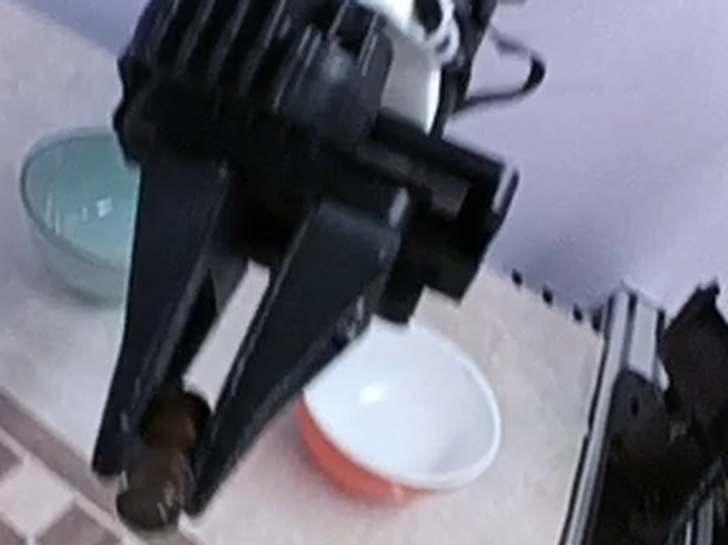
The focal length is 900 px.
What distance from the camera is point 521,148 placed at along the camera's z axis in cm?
73.5

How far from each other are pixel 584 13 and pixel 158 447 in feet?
1.88

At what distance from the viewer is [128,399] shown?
194 millimetres

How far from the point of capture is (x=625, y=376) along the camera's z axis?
2.127 feet

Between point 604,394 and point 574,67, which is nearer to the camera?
point 604,394

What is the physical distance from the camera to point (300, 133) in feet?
0.64

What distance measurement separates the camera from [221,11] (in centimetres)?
19.3

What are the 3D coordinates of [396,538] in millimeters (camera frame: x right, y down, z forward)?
(18, 143, 469)

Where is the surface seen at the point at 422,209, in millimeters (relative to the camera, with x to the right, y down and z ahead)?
(14, -15, 208)

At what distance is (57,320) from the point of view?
1.587 ft

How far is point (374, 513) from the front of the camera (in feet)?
1.55

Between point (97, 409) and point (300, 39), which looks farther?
point (97, 409)

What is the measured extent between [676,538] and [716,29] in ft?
1.22

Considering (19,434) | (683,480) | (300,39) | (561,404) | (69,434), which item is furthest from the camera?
(561,404)

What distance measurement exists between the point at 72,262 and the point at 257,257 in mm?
263

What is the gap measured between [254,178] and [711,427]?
405 mm

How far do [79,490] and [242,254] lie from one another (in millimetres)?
212

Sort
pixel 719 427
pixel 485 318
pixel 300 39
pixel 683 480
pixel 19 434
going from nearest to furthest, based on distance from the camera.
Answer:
1. pixel 300 39
2. pixel 19 434
3. pixel 719 427
4. pixel 683 480
5. pixel 485 318

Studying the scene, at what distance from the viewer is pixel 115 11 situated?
79.0 centimetres

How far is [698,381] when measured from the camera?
0.50 m

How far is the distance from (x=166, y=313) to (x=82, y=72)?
54.3cm

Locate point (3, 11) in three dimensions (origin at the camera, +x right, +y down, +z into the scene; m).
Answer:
(-0.306, -0.223, 0.700)

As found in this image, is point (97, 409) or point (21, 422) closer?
point (21, 422)
